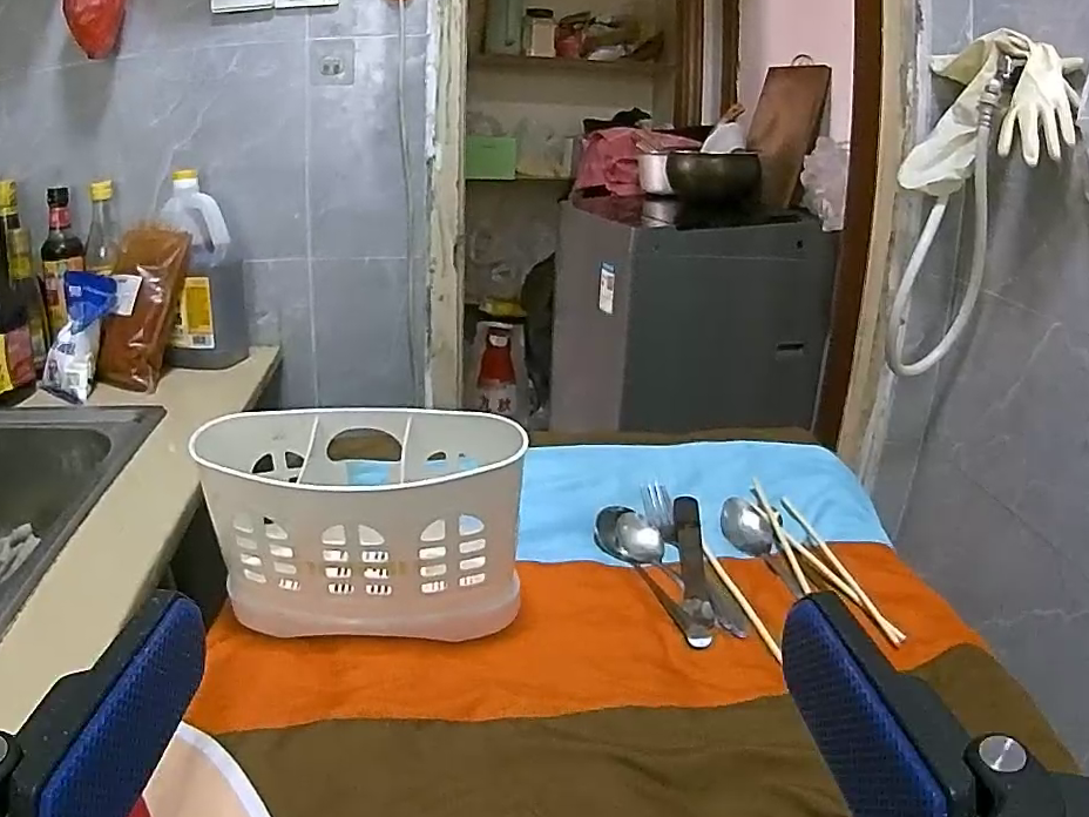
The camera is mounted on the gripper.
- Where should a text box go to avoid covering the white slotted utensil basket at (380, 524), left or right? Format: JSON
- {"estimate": "right"}
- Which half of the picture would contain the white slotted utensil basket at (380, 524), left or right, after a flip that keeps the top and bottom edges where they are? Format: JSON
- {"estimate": "right"}
